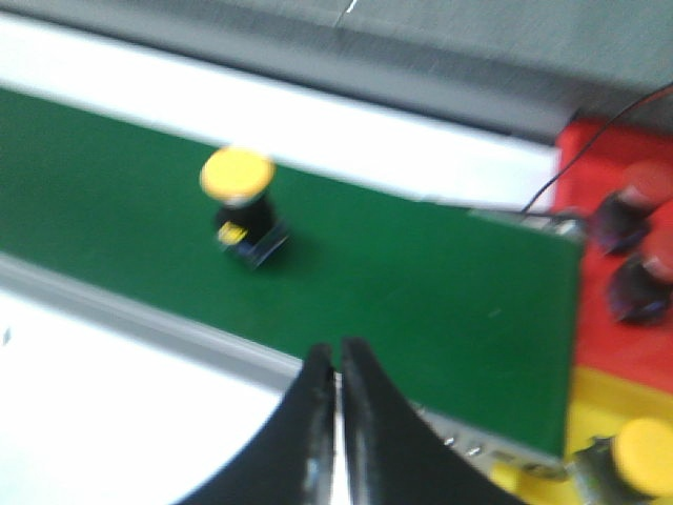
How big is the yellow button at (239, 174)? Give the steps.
Physical span ≈ 3.8 cm
Edges: (201, 174), (272, 174)
Span in pixels = 272 − 201 = 71 px
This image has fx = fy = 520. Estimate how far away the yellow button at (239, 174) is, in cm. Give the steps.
Distance = focal length × physical span / span in pixels = 520 × 3.8 / 71 = 27.8 cm
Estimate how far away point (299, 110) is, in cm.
52.6
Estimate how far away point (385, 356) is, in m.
0.296
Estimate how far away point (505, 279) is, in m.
0.327
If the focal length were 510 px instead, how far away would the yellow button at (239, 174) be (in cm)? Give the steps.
Distance = focal length × physical span / span in pixels = 510 × 3.8 / 71 = 27.3 cm
